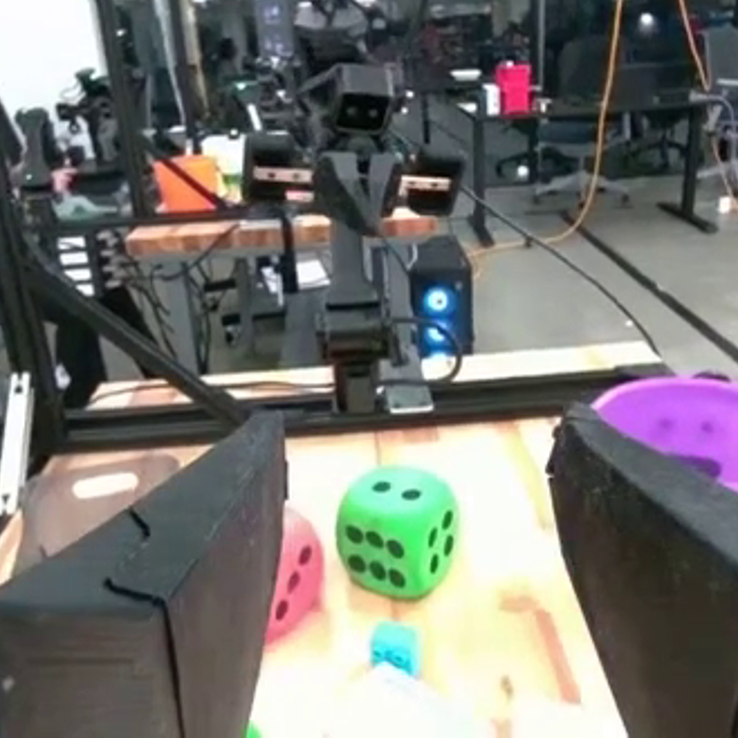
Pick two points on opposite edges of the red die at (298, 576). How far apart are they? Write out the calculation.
Real span ≈ 8.6 cm
Edges: (291, 630), (307, 519)
Span in the image = √((307 − 291)² + (630 − 519)²) = 112 px
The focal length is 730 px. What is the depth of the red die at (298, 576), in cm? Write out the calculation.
Depth = focal length × real span / span in the image = 730 × 8.6 / 112 = 56.1 cm
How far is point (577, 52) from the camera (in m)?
3.833
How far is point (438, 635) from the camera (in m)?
0.551
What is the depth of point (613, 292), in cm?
328.1
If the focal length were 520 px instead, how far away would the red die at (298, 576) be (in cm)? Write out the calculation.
Depth = focal length × real span / span in the image = 520 × 8.6 / 112 = 39.9 cm
